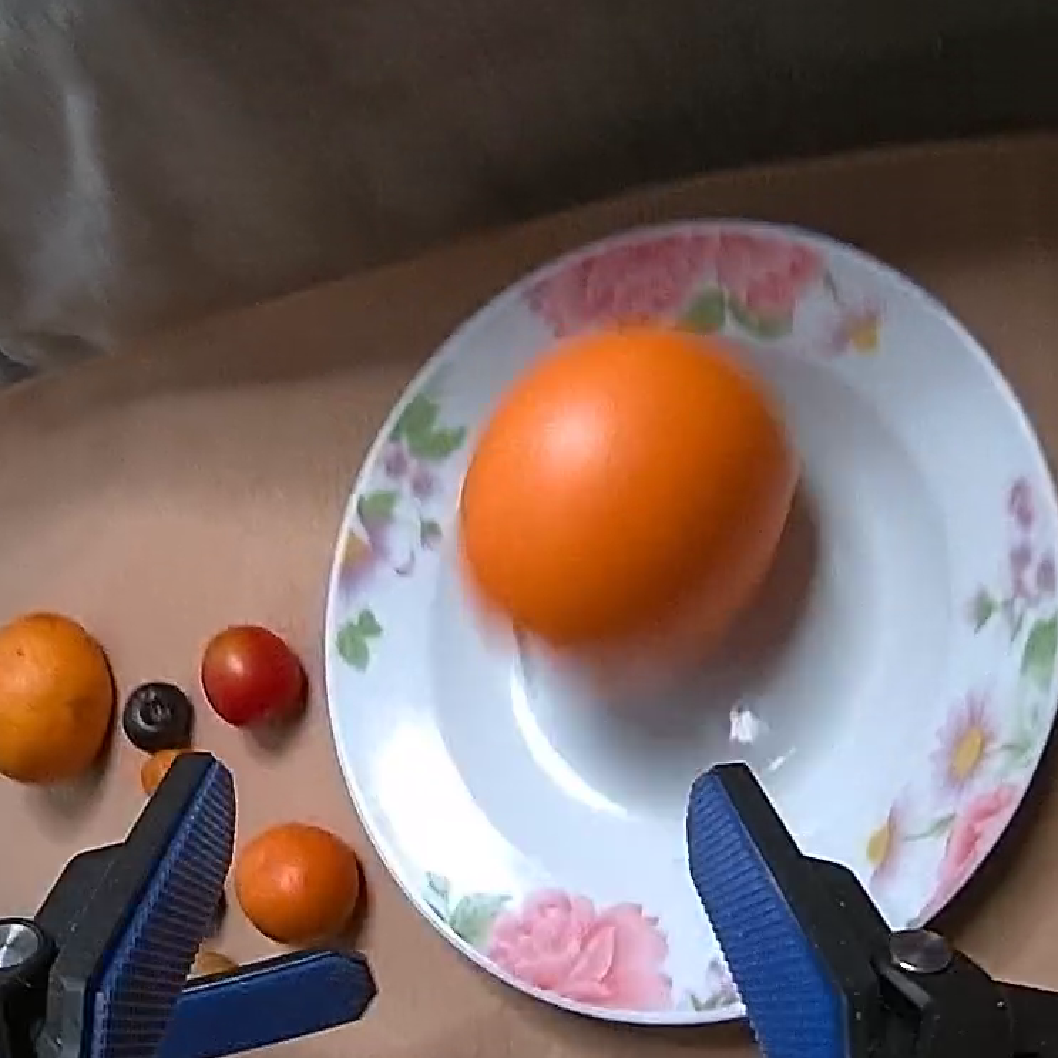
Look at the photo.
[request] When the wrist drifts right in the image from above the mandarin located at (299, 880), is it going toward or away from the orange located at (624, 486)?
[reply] Toward
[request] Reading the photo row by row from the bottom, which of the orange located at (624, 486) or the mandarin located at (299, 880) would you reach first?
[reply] The mandarin
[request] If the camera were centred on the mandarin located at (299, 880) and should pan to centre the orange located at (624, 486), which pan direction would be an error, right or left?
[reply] Left
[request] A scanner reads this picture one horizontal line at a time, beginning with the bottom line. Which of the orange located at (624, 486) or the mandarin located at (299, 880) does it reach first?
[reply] The mandarin
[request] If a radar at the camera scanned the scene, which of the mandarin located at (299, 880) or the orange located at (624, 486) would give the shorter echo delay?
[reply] The orange
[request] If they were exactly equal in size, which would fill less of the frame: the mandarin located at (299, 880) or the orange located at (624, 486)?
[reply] The mandarin
